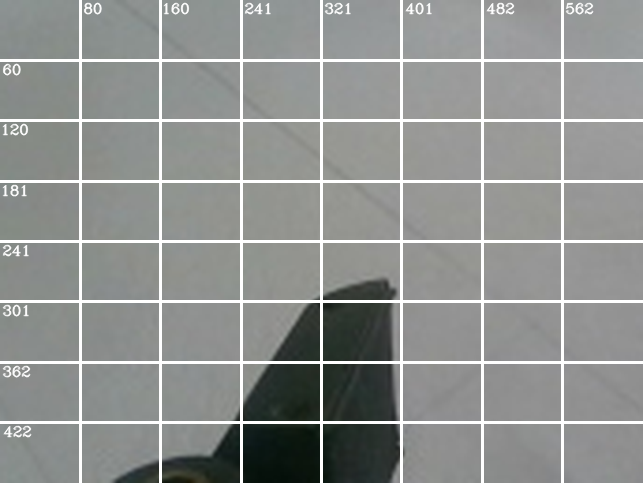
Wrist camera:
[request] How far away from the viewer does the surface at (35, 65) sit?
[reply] 27.8 cm
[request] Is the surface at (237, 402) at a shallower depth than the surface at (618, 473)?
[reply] no
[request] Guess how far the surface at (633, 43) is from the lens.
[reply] 22.3 cm
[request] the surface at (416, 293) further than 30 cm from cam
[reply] no
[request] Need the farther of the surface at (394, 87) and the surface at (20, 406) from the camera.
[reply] the surface at (394, 87)
